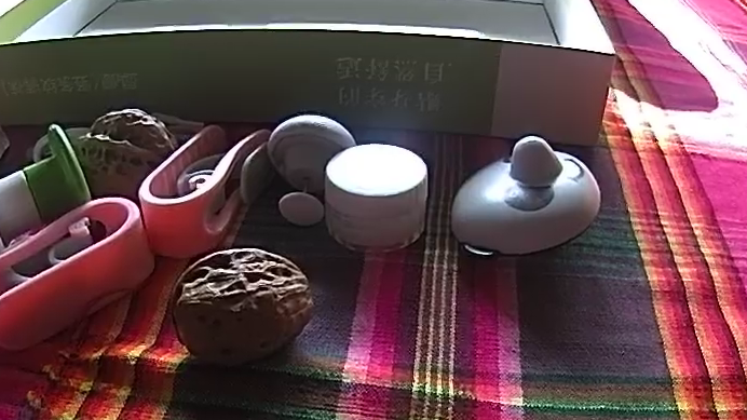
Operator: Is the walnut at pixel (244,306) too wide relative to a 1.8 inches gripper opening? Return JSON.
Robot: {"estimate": false}
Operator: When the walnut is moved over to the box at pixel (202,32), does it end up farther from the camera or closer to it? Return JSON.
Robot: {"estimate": "farther"}
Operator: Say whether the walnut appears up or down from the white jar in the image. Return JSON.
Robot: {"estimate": "down"}
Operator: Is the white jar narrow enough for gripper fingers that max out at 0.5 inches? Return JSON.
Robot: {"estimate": false}
